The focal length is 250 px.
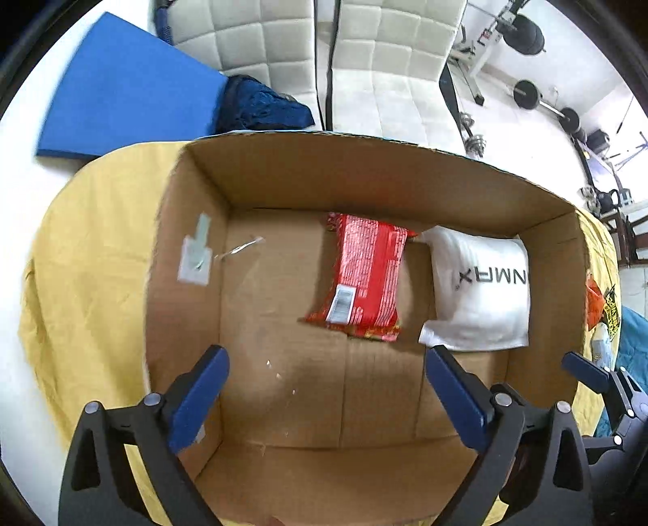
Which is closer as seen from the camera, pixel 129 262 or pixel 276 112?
pixel 129 262

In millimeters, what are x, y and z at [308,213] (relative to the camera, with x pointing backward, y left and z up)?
(-244, 17, 62)

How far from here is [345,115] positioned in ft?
1.95

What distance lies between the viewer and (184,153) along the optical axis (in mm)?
140

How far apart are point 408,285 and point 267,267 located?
140 millimetres

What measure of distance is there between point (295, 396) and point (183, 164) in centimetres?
22.8

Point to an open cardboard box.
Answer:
(365, 178)

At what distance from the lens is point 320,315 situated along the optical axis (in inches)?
9.06

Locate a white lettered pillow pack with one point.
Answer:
(480,291)

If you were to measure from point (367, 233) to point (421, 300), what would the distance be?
8.8 cm

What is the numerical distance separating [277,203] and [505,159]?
1.56 meters

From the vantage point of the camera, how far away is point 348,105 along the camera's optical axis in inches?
23.70

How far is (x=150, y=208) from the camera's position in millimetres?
235

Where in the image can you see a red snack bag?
[365, 279]

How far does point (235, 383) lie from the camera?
0.731 ft

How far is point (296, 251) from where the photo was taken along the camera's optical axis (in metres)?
0.24

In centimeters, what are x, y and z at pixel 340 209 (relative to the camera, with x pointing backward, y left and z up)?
(-24.2, -1.4, 6.6)

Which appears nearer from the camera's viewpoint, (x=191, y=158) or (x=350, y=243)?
(x=191, y=158)

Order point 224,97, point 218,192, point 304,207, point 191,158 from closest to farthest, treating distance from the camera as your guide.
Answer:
point 191,158
point 218,192
point 304,207
point 224,97

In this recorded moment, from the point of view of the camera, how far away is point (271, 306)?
0.23 m
